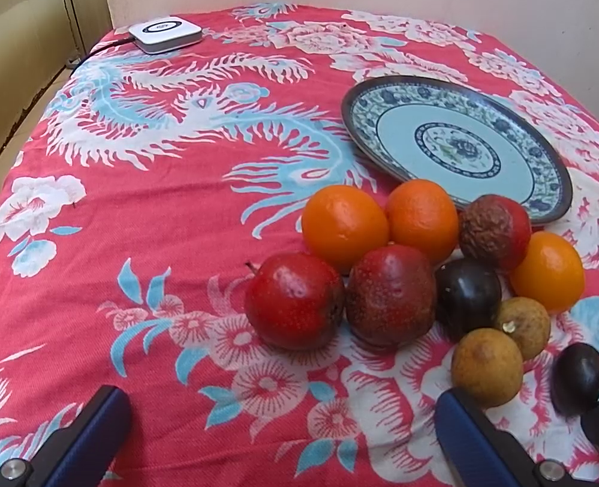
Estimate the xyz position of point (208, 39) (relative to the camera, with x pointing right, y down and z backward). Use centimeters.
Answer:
(-8.8, -21.2, -32.8)

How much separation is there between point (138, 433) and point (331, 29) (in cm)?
40.9

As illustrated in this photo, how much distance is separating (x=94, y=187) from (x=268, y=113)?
11.3 cm

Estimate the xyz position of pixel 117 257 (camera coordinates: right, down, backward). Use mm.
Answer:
(-77, 5, -143)

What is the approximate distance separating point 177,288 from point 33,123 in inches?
69.84

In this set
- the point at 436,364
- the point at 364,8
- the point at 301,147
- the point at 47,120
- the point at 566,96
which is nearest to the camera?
the point at 436,364

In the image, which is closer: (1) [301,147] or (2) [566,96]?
(1) [301,147]

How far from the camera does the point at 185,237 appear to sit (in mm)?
151

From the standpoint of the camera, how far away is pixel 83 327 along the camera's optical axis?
12.0cm

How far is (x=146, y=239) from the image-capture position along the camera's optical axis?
0.491 feet

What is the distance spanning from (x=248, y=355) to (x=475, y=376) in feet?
0.246

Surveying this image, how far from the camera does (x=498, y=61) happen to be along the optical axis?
1.220 ft

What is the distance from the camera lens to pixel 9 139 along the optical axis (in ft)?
4.066

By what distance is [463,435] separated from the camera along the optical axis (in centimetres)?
8.4

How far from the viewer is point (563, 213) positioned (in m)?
0.157

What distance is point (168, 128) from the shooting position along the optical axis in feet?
0.680

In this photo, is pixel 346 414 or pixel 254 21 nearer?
pixel 346 414

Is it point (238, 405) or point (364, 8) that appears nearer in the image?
point (238, 405)

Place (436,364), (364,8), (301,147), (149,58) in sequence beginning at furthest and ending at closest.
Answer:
(364,8) → (149,58) → (301,147) → (436,364)

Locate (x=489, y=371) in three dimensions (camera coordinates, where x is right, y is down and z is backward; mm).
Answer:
(59, 37, -97)

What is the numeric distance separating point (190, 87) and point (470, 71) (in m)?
0.273

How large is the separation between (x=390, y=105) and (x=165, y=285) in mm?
184

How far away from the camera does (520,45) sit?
47.5cm
